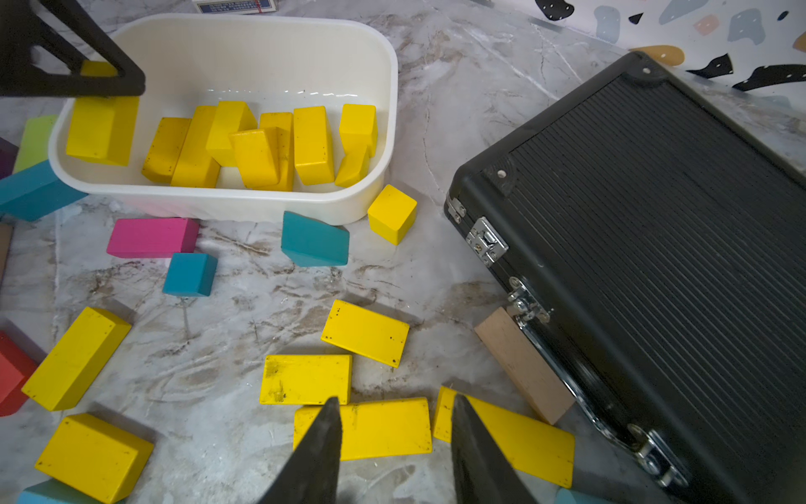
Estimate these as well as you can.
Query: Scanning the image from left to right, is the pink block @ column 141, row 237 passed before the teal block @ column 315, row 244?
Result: yes
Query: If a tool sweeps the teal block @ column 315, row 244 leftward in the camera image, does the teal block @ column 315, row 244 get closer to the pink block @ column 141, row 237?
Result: yes
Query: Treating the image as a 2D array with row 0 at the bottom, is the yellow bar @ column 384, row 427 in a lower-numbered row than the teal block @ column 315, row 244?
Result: yes
